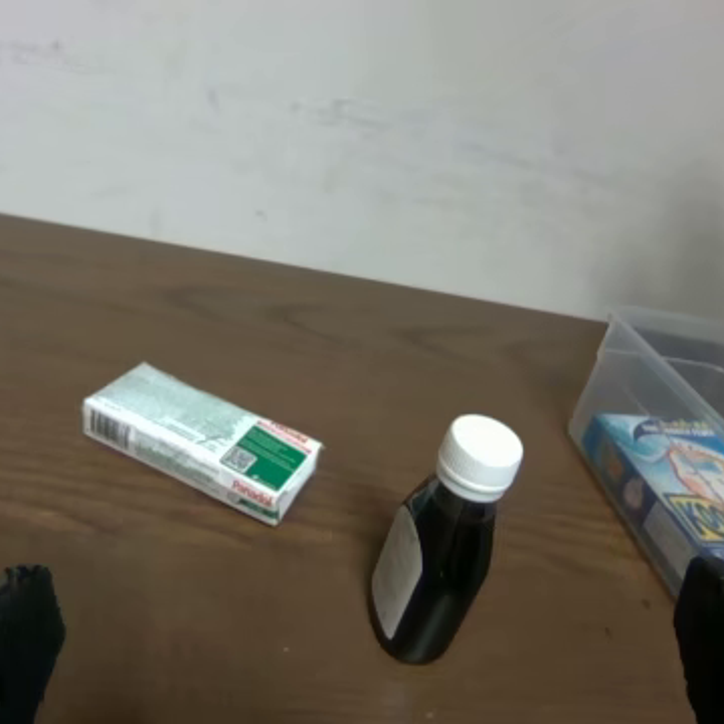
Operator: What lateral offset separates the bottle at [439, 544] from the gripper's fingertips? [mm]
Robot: right: 35
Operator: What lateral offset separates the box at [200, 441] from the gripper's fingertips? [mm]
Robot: left: 78
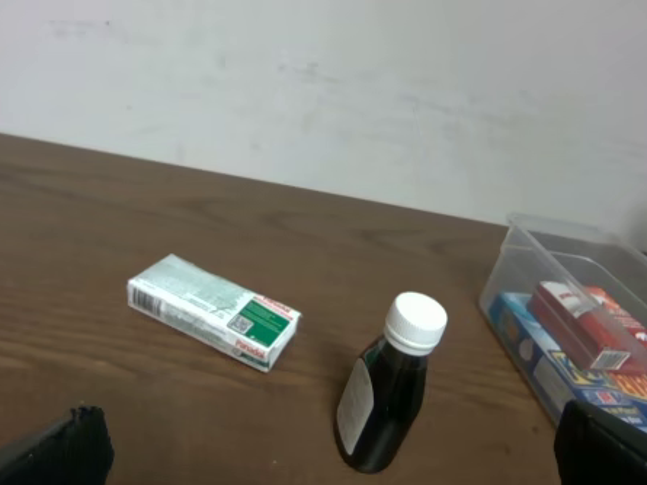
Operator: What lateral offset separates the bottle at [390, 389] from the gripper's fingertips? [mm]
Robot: right: 38
